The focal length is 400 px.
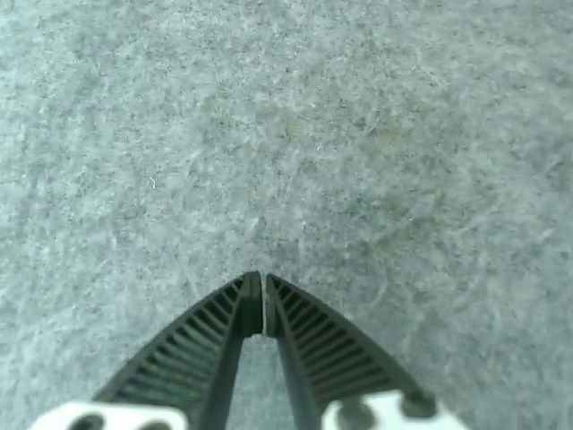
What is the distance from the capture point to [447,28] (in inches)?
7.99

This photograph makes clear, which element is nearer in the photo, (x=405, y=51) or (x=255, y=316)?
(x=255, y=316)

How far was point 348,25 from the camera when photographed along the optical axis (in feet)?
0.658

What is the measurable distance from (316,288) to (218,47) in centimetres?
12.1

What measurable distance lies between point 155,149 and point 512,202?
0.512ft

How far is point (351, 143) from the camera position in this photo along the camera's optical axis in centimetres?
18.0

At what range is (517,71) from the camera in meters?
0.197

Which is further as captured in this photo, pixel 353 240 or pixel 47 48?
pixel 47 48

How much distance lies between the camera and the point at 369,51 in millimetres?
196

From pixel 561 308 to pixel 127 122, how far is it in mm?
197

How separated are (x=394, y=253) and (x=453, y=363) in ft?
0.151

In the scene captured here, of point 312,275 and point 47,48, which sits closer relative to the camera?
point 312,275

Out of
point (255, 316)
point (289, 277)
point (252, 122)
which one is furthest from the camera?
point (252, 122)

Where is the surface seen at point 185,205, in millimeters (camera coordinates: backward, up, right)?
(-168, 4, -41)

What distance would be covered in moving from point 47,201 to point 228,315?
0.104m

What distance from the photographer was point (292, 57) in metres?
0.193

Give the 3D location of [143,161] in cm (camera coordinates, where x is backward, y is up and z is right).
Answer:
(-17.3, 2.3, -6.0)

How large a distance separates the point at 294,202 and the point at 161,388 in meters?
0.102

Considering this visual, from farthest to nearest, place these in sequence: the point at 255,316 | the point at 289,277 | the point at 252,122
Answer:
the point at 252,122, the point at 289,277, the point at 255,316

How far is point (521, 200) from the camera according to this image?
6.93 inches

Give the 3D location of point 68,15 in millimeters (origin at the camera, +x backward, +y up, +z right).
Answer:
(-193, 95, -103)

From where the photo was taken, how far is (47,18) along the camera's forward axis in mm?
192

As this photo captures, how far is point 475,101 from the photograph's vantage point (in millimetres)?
190
